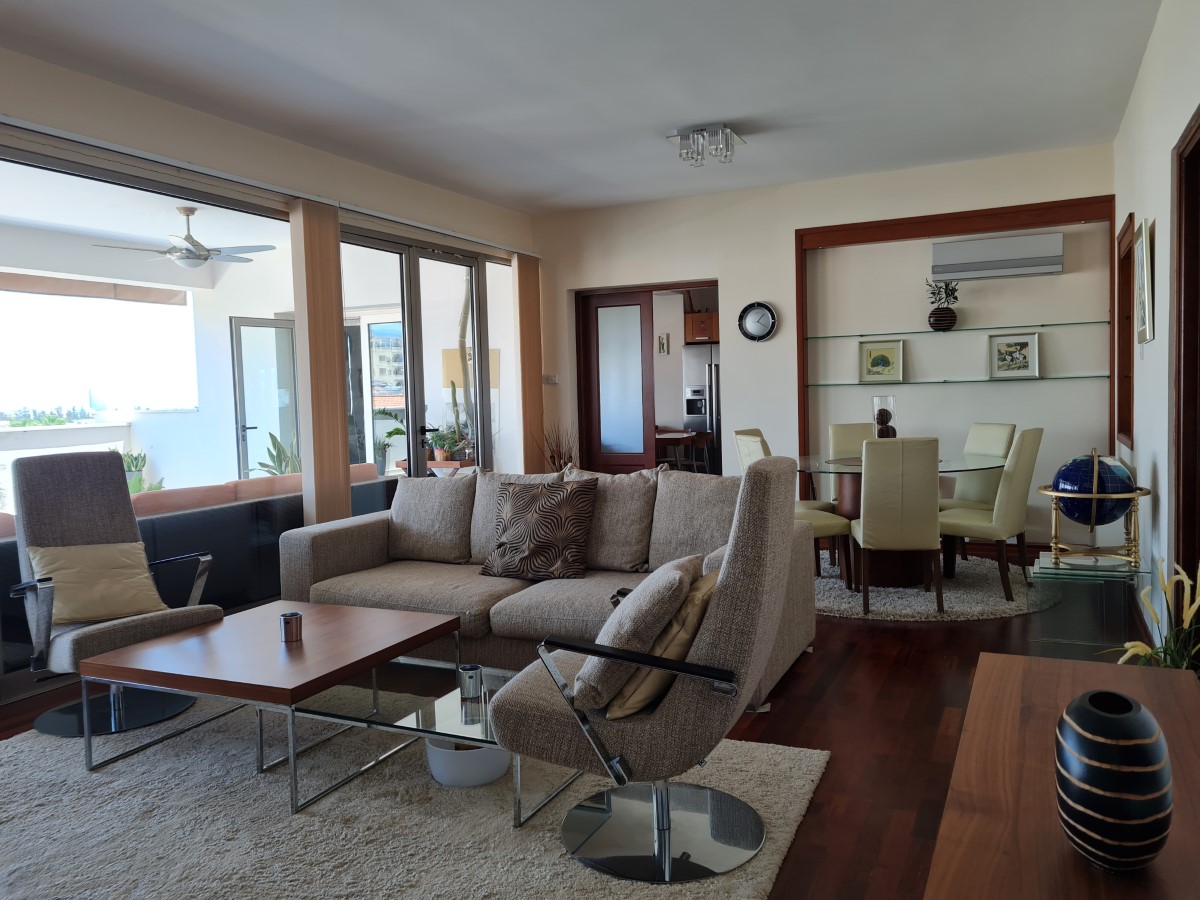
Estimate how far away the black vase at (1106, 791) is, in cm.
132.9
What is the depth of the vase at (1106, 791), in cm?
132.9
